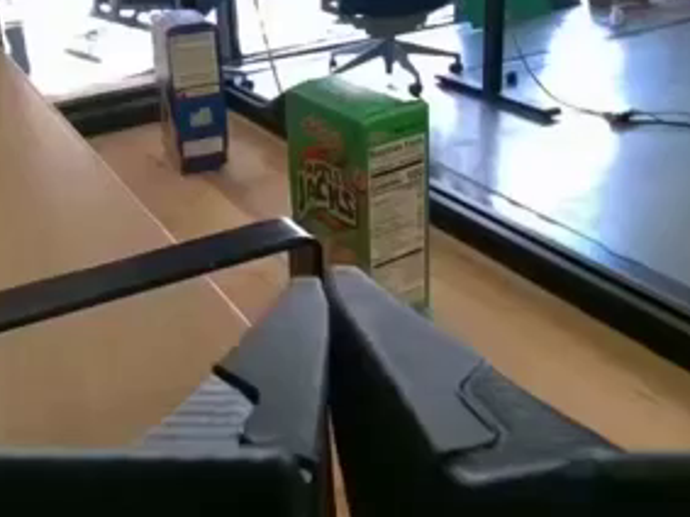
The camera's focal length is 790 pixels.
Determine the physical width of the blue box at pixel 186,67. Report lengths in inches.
2.0 in
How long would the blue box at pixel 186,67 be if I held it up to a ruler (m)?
0.134 m
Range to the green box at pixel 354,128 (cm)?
38.8 cm
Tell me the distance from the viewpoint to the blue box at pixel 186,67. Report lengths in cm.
64.4 cm
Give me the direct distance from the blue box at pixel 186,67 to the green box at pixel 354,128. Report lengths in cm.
28.3 cm
